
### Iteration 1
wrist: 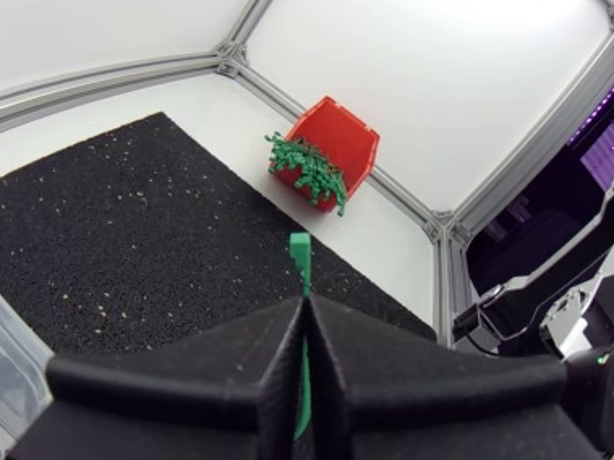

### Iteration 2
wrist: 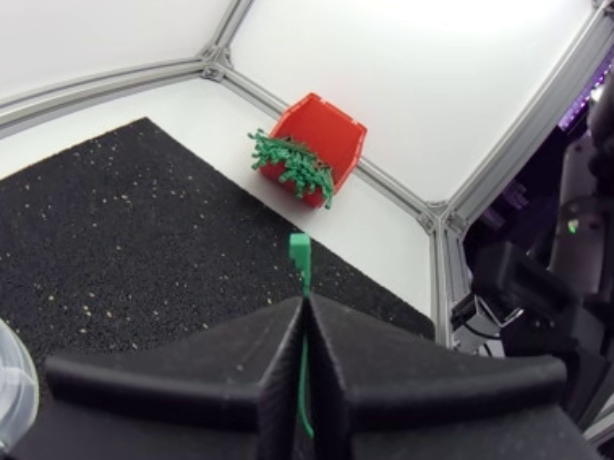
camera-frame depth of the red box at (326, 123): 0.735 m
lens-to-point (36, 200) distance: 0.323 m
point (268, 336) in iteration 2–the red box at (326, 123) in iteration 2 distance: 0.709 m
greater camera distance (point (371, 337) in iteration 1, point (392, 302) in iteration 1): Point (392, 302) in iteration 1
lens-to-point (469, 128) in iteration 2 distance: 0.778 m
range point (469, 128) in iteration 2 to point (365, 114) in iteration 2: 0.251 m
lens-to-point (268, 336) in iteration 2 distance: 0.068 m
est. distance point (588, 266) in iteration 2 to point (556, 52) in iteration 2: 0.777 m
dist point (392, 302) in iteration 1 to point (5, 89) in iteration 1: 0.646 m
